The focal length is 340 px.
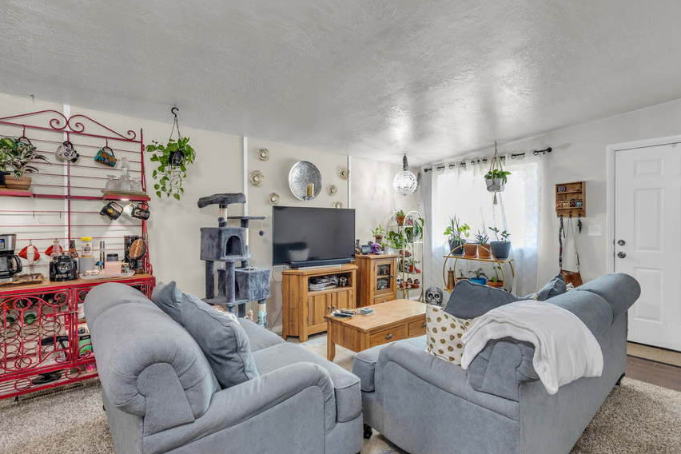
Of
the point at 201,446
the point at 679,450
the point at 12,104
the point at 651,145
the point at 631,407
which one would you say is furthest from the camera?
the point at 651,145

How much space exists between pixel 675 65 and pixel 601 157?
134cm

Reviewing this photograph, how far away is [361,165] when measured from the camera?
506 cm

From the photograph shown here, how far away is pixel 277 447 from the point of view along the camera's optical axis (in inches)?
52.7

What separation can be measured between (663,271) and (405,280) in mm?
3076

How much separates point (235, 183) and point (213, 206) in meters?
0.37

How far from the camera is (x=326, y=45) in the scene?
2045 mm

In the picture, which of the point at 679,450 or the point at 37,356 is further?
the point at 37,356

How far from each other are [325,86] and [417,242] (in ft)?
11.4

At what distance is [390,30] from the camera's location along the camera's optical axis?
6.22 feet

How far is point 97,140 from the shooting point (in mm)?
3102

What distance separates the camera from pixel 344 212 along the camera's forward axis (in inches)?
179

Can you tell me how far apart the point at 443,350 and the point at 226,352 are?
990 mm

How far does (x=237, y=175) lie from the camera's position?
12.8 feet

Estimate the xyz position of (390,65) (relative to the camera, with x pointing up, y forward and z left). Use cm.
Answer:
(107, 228, -34)

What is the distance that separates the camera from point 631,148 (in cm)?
337

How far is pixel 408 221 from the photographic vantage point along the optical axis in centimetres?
545

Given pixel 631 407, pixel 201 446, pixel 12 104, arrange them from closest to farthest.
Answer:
pixel 201 446
pixel 631 407
pixel 12 104

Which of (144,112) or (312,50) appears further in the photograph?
(144,112)

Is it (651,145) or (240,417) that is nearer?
(240,417)

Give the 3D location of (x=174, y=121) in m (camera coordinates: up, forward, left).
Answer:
(1.02, 3.39, 1.60)

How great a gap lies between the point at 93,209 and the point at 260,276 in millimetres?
1558

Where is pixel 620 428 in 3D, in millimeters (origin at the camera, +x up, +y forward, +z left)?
(-1234, 1933, -1713)
